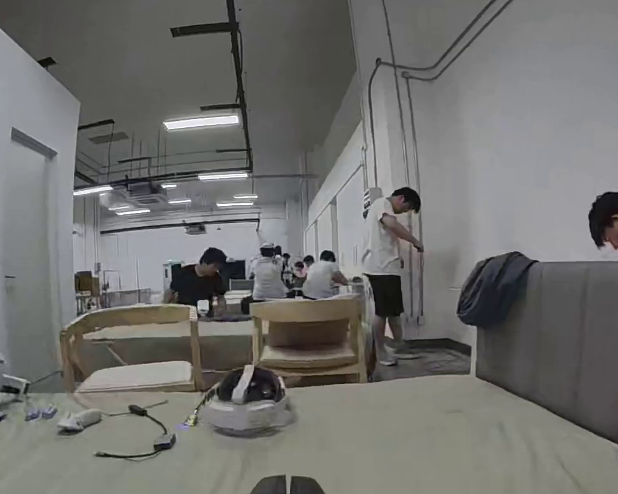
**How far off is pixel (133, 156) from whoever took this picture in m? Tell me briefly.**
Roughly 7.78 m from the viewpoint.

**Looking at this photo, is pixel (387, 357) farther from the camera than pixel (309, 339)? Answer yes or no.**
Yes

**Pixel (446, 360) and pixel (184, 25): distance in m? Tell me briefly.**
Just about 6.29 m.

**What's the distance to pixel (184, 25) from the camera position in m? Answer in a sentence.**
The camera is 5.27 m from pixel (184, 25).

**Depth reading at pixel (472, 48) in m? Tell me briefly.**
Somewhere near 3.17 m.

